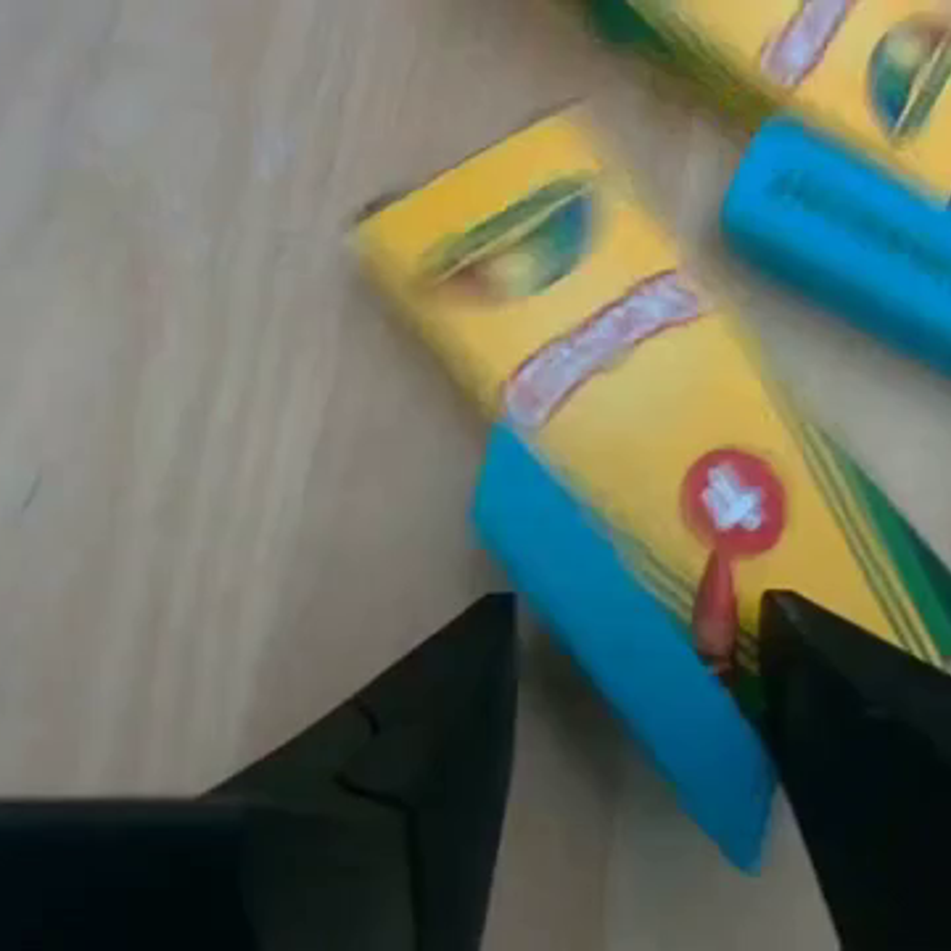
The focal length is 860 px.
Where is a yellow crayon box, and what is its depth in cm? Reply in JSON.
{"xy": [524, 260], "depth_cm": 10.7}
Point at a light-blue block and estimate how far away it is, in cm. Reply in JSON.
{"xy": [622, 635], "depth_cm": 9.3}
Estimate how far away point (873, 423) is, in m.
0.112
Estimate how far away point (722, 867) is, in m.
0.096
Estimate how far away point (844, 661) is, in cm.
8.4
